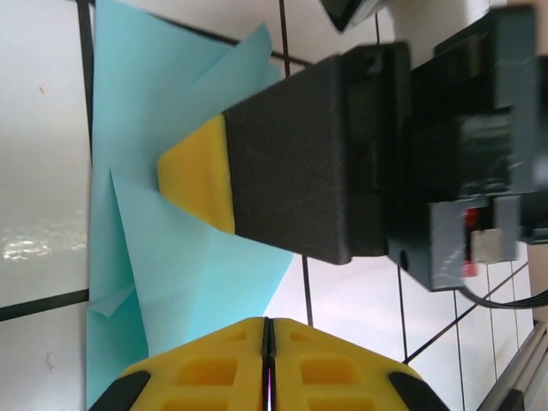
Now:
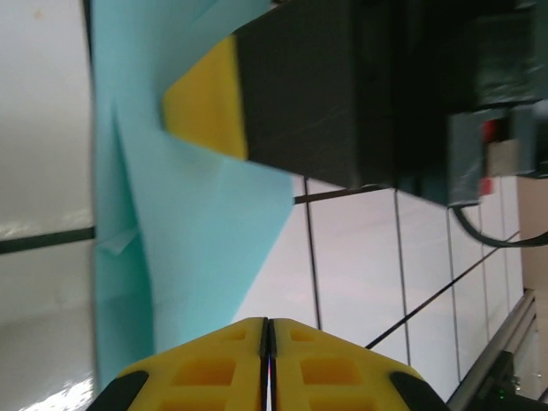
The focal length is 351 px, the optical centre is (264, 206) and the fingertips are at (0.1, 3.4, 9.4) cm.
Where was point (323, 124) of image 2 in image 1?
[308, 202]
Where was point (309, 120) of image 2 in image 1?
[295, 198]
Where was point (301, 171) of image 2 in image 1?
[287, 246]
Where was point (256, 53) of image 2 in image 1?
[244, 134]
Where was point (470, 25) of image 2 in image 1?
[449, 121]
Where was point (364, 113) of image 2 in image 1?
[350, 187]
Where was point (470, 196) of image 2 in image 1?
[454, 281]
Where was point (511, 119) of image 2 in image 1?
[494, 208]
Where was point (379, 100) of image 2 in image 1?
[364, 174]
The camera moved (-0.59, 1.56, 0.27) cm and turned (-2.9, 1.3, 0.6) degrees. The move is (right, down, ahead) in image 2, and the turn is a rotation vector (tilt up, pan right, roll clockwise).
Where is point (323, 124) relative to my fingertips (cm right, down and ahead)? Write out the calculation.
In image 1: (308, 202)
Lens distortion: small
Without the rotation = (308, 202) rotated by (2.9, -1.3, -0.6) degrees = (300, 184)
Shift in y = 184 − 124 = 60 px
Pixels from centre = 184 − 206 = -22 px
Depth = (focal length × move down − pixels from centre × move ahead) ÷ shift = (351 × 1.56 − (-22) × 0.27) ÷ 60 = (547.56 − (-5.94)) ÷ 60 = 553.5 ÷ 60 = 9.2 cm
Right of the camera = (x − centre x) × depth ÷ focal length = (323 − 264) × 9.2 ÷ 351 = 1.5 cm
Down from the camera = (y − centre y) × depth ÷ focal length = (124 − 206) × 9.2 ÷ 351 = -2.1 cm
Offset = (right, down, depth) − fingertips = (1.5, -2.1, 9.2) − (0.1, 3.4, 9.4) = (1.4, -5.5, -0.2) cm
Would closing now pinch that exact spot? no
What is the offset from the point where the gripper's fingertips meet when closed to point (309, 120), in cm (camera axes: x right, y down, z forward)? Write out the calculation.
In image 1: (295, 198)
Lens distortion: small
Without the rotation = (295, 198) rotated by (2.9, -1.3, -0.6) degrees = (287, 180)
Shift in y = 180 − 120 = 60 px
Pixels from centre = 180 − 206 = -26 px
Depth = (focal length × move down − pixels from centre × move ahead) ÷ shift = (351 × 1.56 − (-26) × 0.27) ÷ 60 = (547.56 − (-7.02)) ÷ 60 = 554.58 ÷ 60 = 9.2 cm
Right of the camera = (x − centre x) × depth ÷ focal length = (309 − 264) × 9.2 ÷ 351 = 1.2 cm
Down from the camera = (y − centre y) × depth ÷ focal length = (120 − 206) × 9.2 ÷ 351 = -2.3 cm
Offset = (right, down, depth) − fingertips = (1.2, -2.3, 9.2) − (0.1, 3.4, 9.4) = (1.1, -5.7, -0.2) cm
Would closing now pinch that exact spot? no
